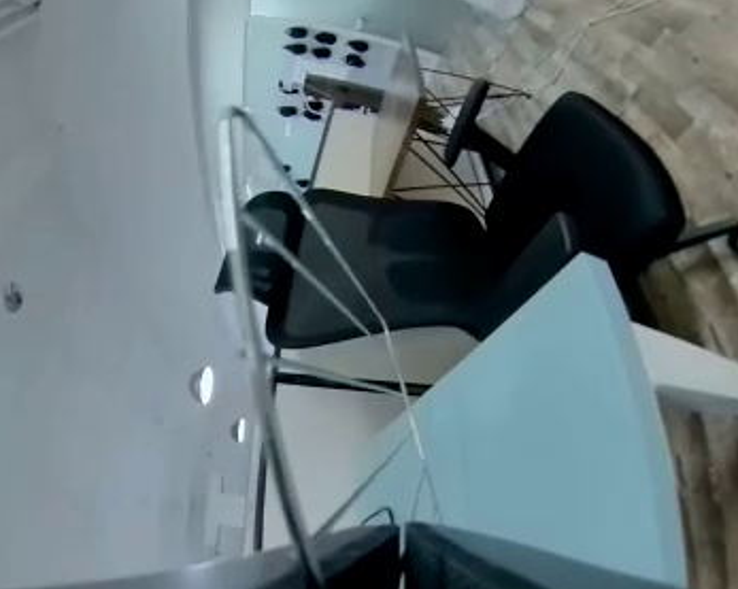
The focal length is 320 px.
1. Estimate the camera's range to the surface at [585, 294].
18.1 cm.
2. What is the true 3D distance from the surface at [300, 232] to the surface at [332, 128]?
124.3 cm.
3. Work out whether the surface at [175, 237] or the surface at [430, 502] is the more distant one.
The surface at [175, 237].
4. Give me the range from the camera to the surface at [300, 232].
89.4 cm.
5. Checking: how far is the surface at [332, 128] from my camera right now?
184.6 cm.
6. Out of the surface at [622, 375] and the surface at [647, 500], which one is the farther away?
The surface at [622, 375].
